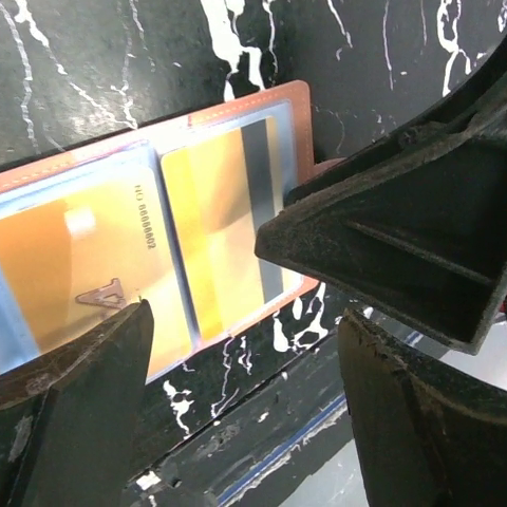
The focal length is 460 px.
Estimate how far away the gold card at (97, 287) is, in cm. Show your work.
Actual size ≈ 5.3 cm
Endpoints: (24, 316), (171, 259)
Apparent size = √((171 - 24)² + (316 - 259)²) = 158 px
Distance = focal length × actual size / apparent size = 460 × 5.3 / 158 = 15.4 cm
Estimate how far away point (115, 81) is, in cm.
14.5
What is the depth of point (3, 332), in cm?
14.2
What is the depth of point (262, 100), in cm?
17.8
